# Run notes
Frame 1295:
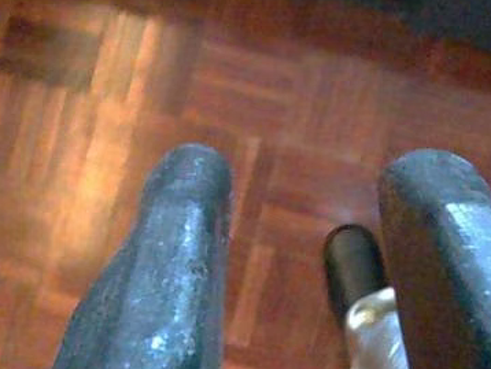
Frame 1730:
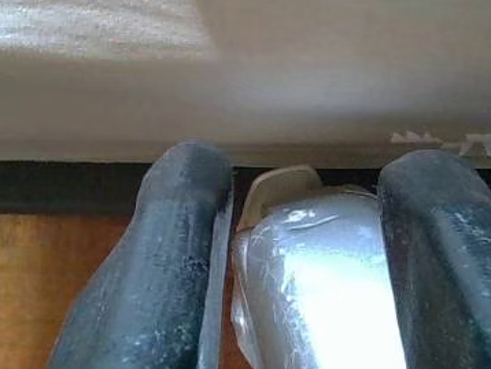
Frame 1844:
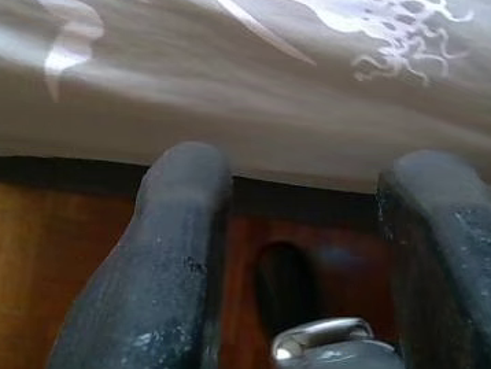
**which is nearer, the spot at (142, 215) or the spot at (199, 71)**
spot at (142, 215)

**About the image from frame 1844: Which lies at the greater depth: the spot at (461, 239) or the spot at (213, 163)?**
spot at (213, 163)

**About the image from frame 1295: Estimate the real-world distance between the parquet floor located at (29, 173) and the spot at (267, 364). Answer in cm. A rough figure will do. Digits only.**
38

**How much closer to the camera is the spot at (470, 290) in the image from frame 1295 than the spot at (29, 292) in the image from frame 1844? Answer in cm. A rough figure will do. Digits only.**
65

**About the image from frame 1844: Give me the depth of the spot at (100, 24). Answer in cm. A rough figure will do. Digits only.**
26

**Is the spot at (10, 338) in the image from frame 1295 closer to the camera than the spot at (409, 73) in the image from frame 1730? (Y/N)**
N.

